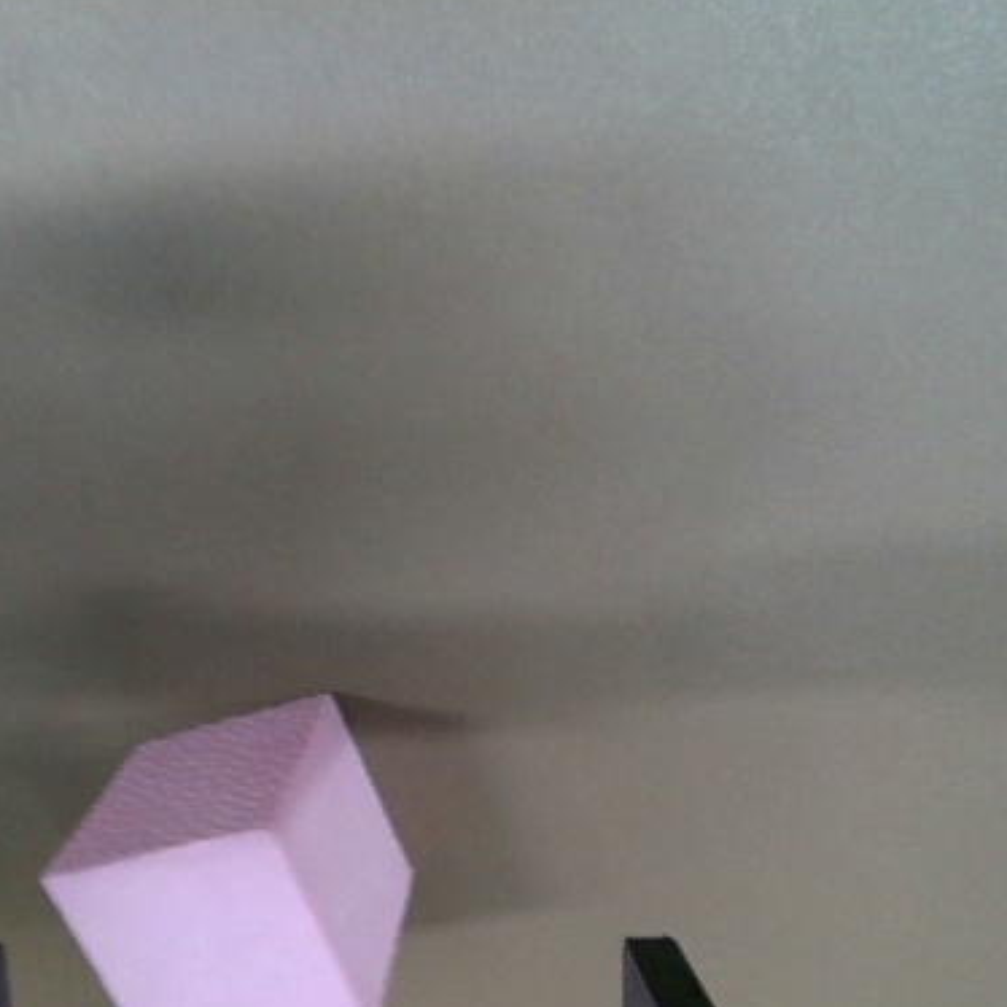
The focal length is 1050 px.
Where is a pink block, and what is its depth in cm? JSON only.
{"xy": [230, 887], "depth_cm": 22.8}
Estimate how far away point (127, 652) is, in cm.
27.9
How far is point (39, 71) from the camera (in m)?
0.219
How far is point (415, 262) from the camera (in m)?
0.222
